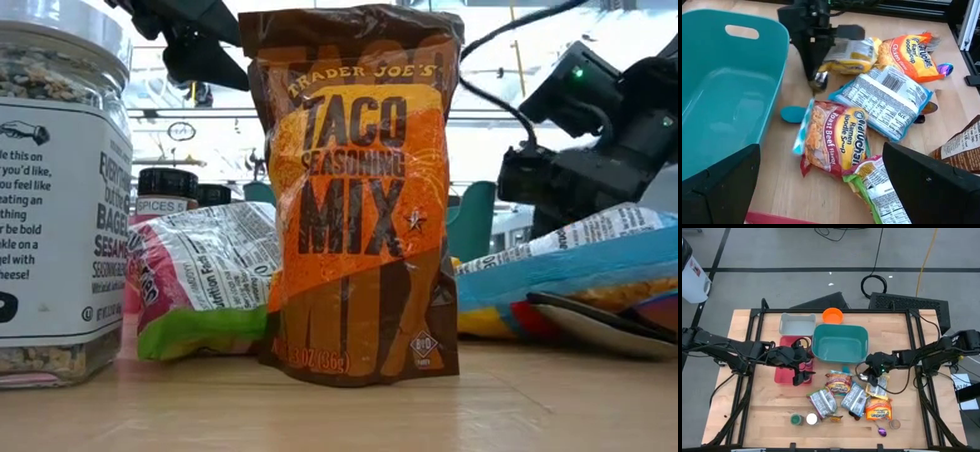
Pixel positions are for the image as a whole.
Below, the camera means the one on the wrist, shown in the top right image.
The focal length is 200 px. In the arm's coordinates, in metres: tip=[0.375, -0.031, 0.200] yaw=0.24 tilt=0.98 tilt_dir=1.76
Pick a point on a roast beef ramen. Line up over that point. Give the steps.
Roast beef ramen: pixel (832, 138)
Where the gripper would land: (799, 216)
Gap right in the picture ≈ 0.045 m
Gap up in the picture ≈ 0.095 m
Picture right, in the arm's axes = (cos(yaw), sin(yaw)) = (cos(0.24), sin(0.24)) = (0.971, 0.238)
Picture up, in the arm's axes = (-sin(yaw), cos(yaw)) = (-0.238, 0.971)
Move = gap right · picture right + gap up · picture up = 0.045 · (0.971, 0.238) + 0.095 · (-0.238, 0.971) = (0.021, 0.103) m
Target = tip + move = (0.375, -0.031) + (0.021, 0.103) = (0.396, 0.072) m
Distance to move = √(0.021² + 0.103²) = 0.105 m
Lined up before moving (within 0.02 m)? 0.105 ≥ 0.02, so no
